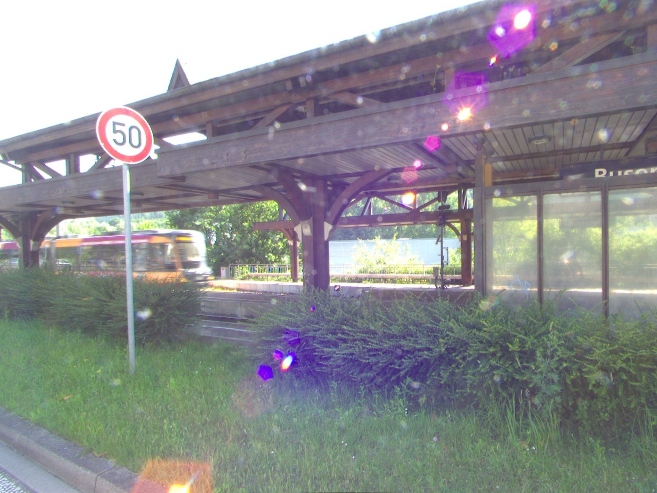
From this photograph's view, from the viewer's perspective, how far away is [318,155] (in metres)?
5.05

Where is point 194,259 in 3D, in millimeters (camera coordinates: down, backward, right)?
(749, -24444, -7945)

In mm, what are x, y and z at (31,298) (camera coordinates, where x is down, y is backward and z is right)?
(964, -8075, -5753)

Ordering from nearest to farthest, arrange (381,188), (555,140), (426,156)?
(555,140) → (426,156) → (381,188)

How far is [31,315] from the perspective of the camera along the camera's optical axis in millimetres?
8305

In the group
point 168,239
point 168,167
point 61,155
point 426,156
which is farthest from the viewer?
point 168,239

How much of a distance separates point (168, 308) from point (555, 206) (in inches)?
206

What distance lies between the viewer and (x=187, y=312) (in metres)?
5.96

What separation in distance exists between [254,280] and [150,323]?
68.1ft

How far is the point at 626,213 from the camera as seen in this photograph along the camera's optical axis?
3830mm

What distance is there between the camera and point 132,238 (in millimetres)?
23701

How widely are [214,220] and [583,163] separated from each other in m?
39.3

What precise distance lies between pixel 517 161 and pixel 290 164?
3.35 metres

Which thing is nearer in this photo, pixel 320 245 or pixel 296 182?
pixel 296 182

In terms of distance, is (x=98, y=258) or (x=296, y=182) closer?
(x=296, y=182)

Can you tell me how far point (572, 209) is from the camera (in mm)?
4076

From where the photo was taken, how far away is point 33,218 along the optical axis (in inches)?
485

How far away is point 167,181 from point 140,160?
229 cm

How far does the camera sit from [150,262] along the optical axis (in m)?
22.7

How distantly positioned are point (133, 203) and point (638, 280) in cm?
988

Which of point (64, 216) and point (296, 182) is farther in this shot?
point (64, 216)

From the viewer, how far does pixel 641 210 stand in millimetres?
3755

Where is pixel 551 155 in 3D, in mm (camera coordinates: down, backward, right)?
(-1238, -5589, 3155)
